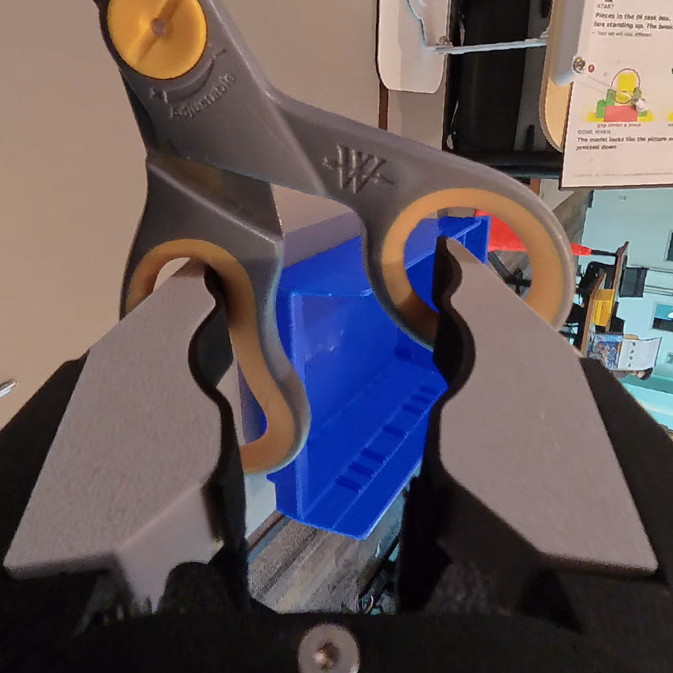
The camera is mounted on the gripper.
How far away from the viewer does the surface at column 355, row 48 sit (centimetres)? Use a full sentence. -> The camera is separated from the surface at column 355, row 48 by 45.1 cm.
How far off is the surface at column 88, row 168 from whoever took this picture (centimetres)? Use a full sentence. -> The distance between the lens and the surface at column 88, row 168 is 26.9 cm.
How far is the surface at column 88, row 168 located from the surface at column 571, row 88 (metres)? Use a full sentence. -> Going straight from the surface at column 88, row 168 to the surface at column 571, row 88 covers 0.406 m.
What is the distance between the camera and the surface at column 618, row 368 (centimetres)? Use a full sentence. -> Seen from the camera, the surface at column 618, row 368 lies at a depth of 457.4 cm.
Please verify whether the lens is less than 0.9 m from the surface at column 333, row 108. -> yes
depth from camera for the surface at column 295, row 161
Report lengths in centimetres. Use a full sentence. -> The distance between the lens and the surface at column 295, row 161 is 10.1 cm.
